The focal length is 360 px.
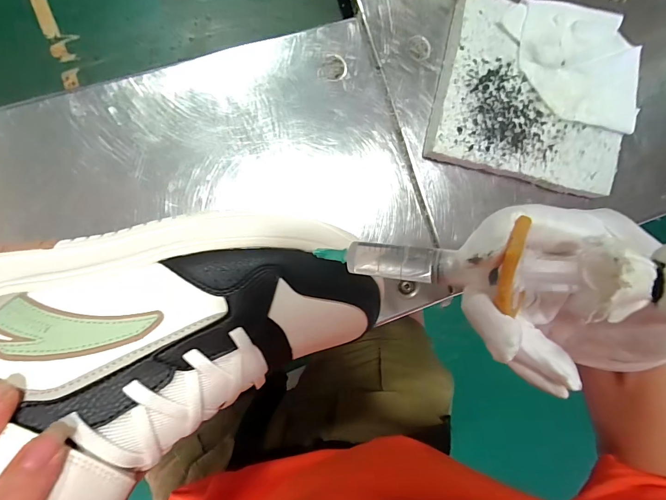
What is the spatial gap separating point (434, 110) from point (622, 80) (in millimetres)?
158

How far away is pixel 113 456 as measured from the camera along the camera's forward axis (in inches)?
6.17

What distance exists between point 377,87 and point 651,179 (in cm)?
26.5

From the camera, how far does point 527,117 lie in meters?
0.288

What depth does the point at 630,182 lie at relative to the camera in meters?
0.323

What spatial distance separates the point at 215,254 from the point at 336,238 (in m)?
0.066

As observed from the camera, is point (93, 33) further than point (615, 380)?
Yes

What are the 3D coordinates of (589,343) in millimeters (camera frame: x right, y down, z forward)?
(138, 51, 192)

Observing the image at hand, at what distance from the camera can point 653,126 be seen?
32.1cm

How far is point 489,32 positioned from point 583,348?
0.789 ft

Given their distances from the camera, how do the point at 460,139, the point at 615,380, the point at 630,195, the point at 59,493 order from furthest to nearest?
the point at 630,195 → the point at 460,139 → the point at 615,380 → the point at 59,493

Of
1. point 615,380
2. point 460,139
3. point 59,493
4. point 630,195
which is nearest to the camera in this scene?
point 59,493

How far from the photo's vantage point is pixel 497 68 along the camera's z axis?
28.3cm

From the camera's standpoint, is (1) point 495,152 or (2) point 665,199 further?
(2) point 665,199

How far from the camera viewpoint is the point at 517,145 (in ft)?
0.936

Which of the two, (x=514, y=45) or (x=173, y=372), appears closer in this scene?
(x=173, y=372)

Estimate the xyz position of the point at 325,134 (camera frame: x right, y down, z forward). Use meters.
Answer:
(-0.006, -0.089, 0.281)

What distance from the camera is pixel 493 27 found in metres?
0.282

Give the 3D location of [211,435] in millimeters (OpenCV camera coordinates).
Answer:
(-151, 233, 454)

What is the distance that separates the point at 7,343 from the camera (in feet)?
0.531

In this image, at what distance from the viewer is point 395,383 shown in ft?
1.438

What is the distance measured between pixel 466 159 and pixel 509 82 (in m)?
0.073

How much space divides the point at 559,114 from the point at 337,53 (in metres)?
0.184
